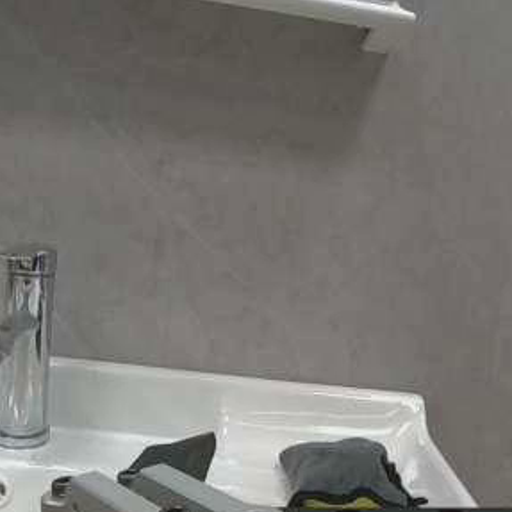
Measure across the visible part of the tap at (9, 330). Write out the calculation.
True size ≈ 19.1 cm
Edges: (5, 447), (13, 249)
Size in pixels = √((13 − 5)² + (447 − 249)²) = 198 px
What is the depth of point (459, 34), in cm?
74.8
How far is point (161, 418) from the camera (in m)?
0.725
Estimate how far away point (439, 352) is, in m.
0.786
